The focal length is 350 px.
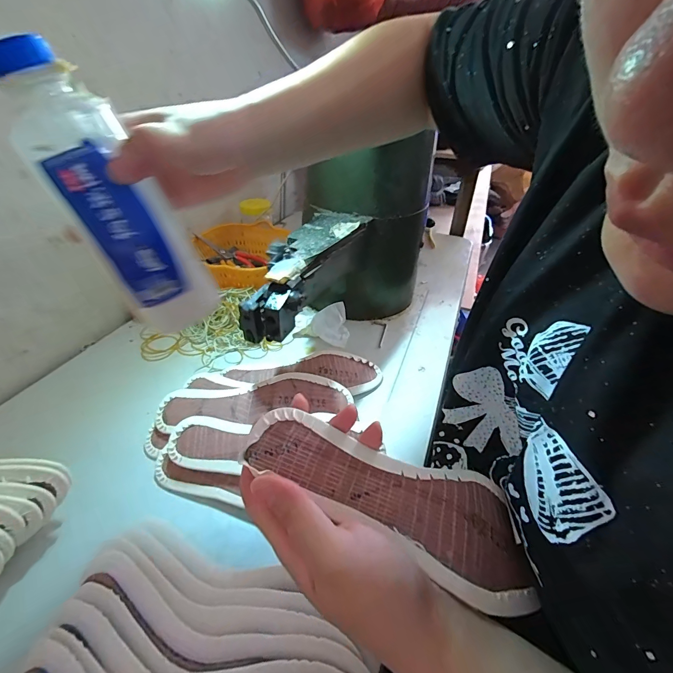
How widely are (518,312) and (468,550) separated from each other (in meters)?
0.152

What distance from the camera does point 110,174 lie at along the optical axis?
18.4 centimetres

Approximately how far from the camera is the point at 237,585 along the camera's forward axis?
257 millimetres

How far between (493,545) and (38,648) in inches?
12.17

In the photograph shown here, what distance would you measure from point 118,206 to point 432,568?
0.890ft

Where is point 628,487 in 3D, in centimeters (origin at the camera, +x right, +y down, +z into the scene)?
(12.6, 6.5, 15.7)

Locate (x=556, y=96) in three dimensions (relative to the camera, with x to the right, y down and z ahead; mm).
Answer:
(132, -145, 209)

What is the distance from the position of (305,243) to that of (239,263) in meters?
0.315

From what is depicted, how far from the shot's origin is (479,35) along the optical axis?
0.841 ft

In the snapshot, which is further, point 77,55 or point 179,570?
point 77,55

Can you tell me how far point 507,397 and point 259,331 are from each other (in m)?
0.246

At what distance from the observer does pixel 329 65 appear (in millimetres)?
281

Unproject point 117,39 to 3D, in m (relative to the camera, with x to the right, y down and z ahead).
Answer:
(-0.307, -0.415, 0.459)

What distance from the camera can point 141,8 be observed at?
45.2 centimetres

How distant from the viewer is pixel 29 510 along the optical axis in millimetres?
287

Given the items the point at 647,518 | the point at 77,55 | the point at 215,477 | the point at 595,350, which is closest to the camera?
the point at 647,518

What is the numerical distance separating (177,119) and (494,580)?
1.132 feet

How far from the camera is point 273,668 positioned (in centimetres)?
21.4

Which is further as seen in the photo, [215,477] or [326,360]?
[326,360]

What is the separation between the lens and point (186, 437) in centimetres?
36.8

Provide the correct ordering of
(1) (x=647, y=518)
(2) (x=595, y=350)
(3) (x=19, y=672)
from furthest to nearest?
(3) (x=19, y=672)
(2) (x=595, y=350)
(1) (x=647, y=518)

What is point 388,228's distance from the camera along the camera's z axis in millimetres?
532

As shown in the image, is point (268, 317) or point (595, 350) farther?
point (268, 317)
